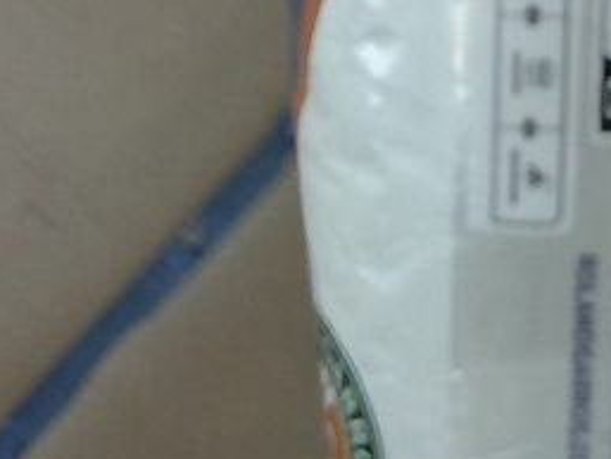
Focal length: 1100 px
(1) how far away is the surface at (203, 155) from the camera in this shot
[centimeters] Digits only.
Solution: 27.3
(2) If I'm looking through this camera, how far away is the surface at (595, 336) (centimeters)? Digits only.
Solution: 11.1
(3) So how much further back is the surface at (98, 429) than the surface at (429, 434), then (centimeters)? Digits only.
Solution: 16.7
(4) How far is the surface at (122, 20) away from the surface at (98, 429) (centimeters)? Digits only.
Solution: 10.1
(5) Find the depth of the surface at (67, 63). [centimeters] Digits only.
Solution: 27.8
